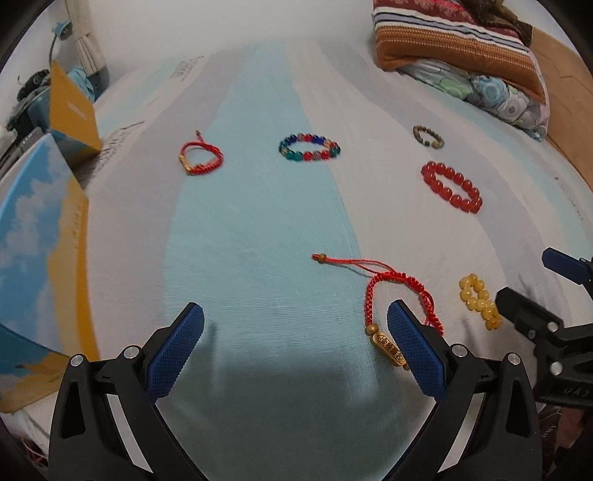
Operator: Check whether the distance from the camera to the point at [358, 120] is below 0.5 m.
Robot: Yes
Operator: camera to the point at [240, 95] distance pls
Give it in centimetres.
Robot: 38.0 cm.
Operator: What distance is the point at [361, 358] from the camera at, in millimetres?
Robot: 124 mm from the camera.
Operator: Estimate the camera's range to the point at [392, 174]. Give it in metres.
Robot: Roughly 0.220 m.
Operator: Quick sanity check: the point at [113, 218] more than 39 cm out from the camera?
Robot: No
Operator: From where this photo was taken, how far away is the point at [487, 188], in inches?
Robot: Estimated at 8.6 in.
